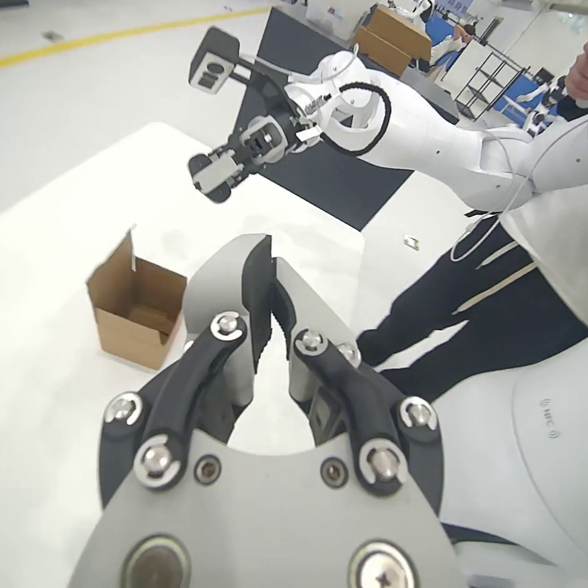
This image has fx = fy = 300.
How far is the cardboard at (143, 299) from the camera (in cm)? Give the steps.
True span ~ 13.1 cm
Opposite edges: (103, 349), (167, 270)
Apparent span = sqrt((167 - 103)**2 + (349 - 270)**2) = 102 px
Distance = focal length * true span / apparent span = 300 * 13.1 / 102 = 38.5 cm
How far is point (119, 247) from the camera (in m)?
0.314
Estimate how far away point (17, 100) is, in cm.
150.6
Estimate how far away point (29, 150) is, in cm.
135.9
